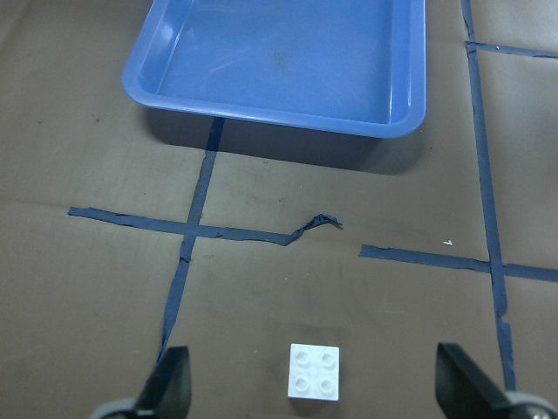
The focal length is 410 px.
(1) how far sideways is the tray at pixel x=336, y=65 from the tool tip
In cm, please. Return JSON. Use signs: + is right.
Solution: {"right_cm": 4.2}
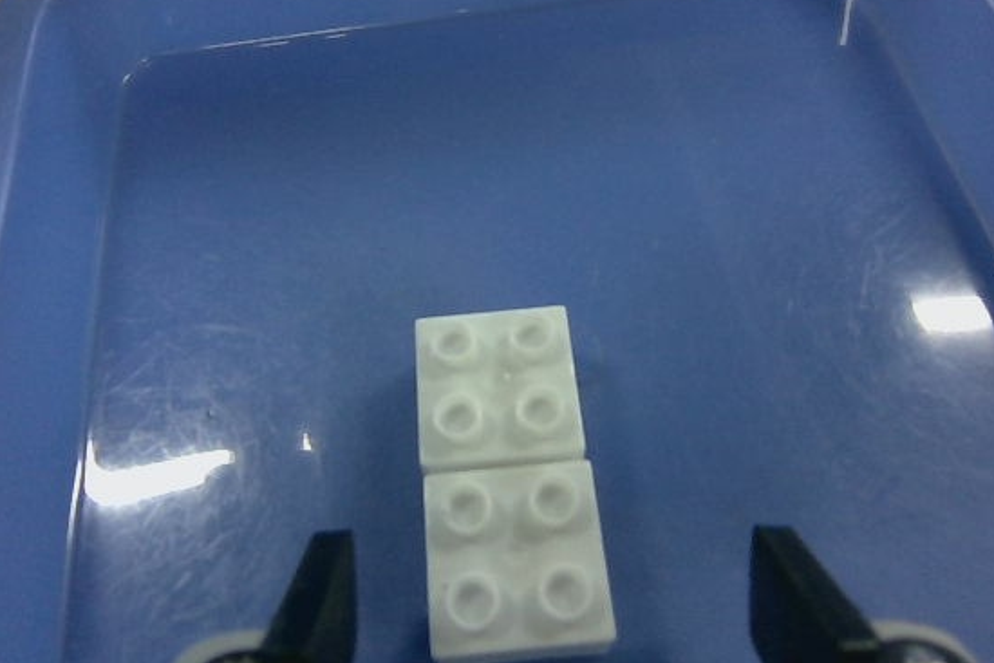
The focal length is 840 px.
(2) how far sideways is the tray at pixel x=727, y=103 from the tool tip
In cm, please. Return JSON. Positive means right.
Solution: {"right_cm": 5.4}
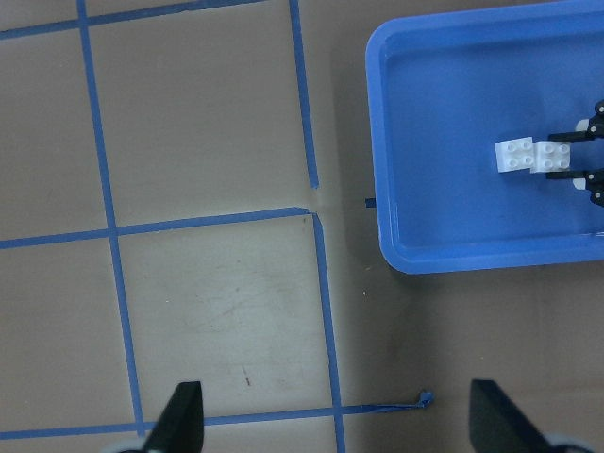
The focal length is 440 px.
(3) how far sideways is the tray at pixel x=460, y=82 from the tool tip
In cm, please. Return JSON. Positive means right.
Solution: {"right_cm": 15.4}
